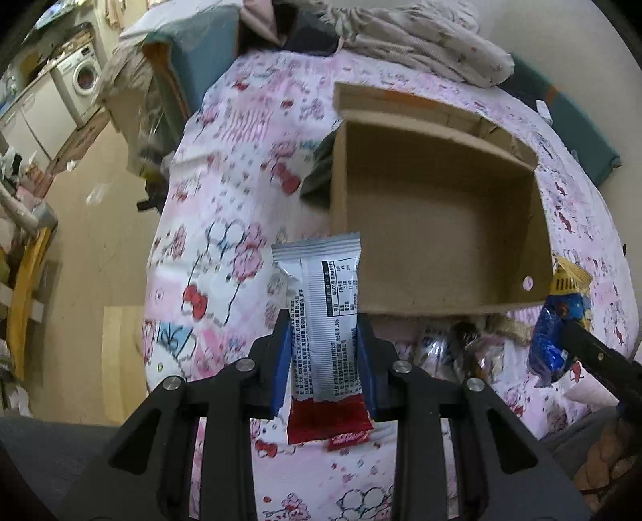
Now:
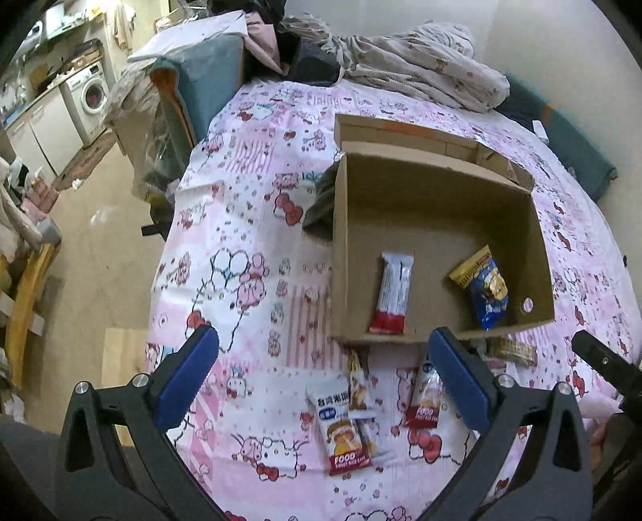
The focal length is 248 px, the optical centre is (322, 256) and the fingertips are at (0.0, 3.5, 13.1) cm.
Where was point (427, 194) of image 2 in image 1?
[428, 165]
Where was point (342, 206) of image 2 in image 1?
[339, 174]
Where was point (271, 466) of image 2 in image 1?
[270, 442]
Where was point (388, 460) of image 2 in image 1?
[386, 436]
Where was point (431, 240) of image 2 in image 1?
[432, 213]
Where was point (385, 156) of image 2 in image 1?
[385, 125]
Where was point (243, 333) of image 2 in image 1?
[239, 305]
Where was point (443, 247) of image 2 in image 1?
[445, 221]
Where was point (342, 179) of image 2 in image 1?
[341, 146]
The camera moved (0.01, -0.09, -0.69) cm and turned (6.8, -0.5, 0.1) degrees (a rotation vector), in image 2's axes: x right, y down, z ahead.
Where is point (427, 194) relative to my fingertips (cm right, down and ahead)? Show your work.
In image 1: (428, 165)
Lens distortion: too large to triangulate
Depth by eye ≈ 29.4 cm
Right of the camera ≈ 13.6 cm
Down from the camera ≈ -8.1 cm
From the fingertips = (right, down, depth) - fingertips = (13.6, -8.1, 29.4) - (0.0, 3.5, 13.1) = (13.6, -11.6, 16.3) cm
If I closed now, would that point be between the fingertips? no
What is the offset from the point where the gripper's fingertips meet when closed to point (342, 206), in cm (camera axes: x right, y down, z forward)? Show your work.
In image 1: (339, 174)
Lens distortion: small
With the camera's turn undone = (339, 174) rotated by (-6.8, 0.5, -0.1) degrees = (341, 205)
Disparity in x = 341 - 342 = -1 px, too small to triangulate
Depth by eye ≈ 22.4 cm
Right of the camera = (x - centre x) · depth / focal length = (342 - 322) · 22.4 / 248 = 1.8 cm
Down from the camera = (y - centre y) · depth / focal length = (206 - 256) · 22.4 / 248 = -4.5 cm
From the fingertips = (right, down, depth) - fingertips = (1.8, -4.5, 22.4) - (0.0, 3.5, 13.1) = (1.8, -8.0, 9.3) cm
If I closed now, would that point be between the fingertips? no
